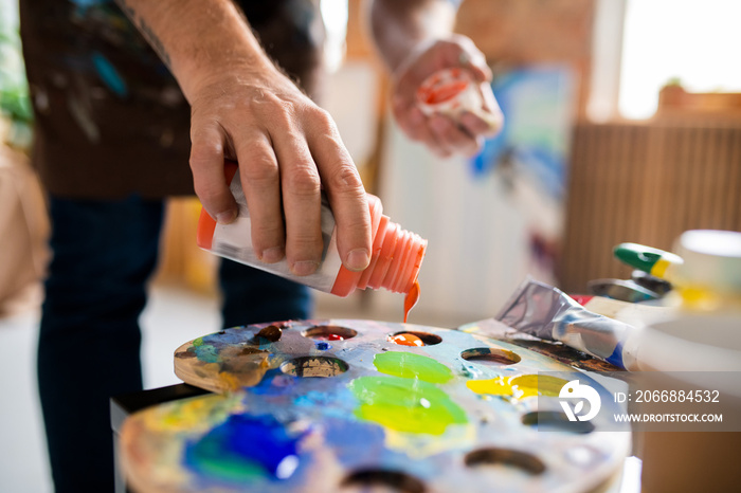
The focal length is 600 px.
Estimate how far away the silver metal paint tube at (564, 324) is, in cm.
55.5
